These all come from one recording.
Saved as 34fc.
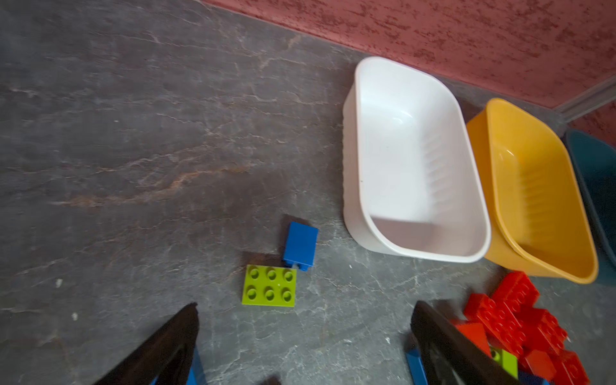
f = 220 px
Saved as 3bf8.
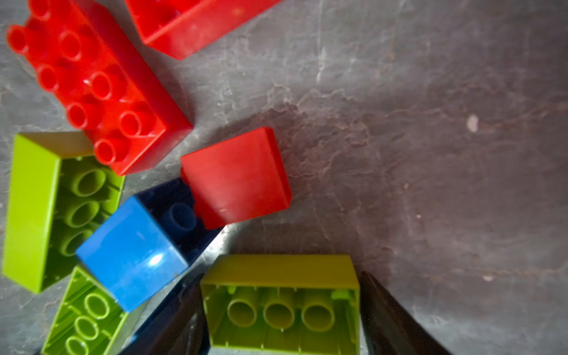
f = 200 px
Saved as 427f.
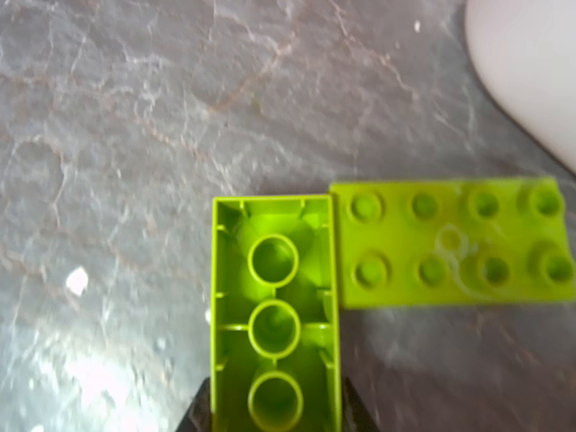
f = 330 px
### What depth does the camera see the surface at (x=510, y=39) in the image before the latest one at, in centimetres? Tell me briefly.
Looks like 7.1 cm.

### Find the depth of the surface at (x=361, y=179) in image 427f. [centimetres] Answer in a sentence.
I'd say 11.3 cm.

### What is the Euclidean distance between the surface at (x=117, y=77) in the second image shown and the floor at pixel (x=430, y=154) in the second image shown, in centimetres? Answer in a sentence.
I'd say 12.6 cm.

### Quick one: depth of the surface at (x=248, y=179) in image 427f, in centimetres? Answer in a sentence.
The camera is 11.1 cm from the surface at (x=248, y=179) in image 427f.

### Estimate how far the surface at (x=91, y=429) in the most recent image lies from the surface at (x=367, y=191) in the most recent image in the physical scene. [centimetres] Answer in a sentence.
The distance is about 10.5 cm.

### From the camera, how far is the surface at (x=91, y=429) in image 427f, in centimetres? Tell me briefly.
Looks like 9.5 cm.

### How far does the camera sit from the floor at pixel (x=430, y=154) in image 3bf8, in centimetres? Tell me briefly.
About 8.2 cm.

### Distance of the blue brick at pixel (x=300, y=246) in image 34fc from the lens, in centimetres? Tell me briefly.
Approximately 22.7 cm.

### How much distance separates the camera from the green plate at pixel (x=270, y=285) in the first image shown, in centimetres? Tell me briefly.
Close to 20.2 cm.

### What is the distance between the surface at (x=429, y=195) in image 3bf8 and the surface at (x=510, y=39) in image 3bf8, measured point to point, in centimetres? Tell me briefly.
Looks like 5.9 cm.

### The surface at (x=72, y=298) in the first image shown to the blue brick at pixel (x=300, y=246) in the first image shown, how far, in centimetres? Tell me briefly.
Estimated: 19.2 cm.

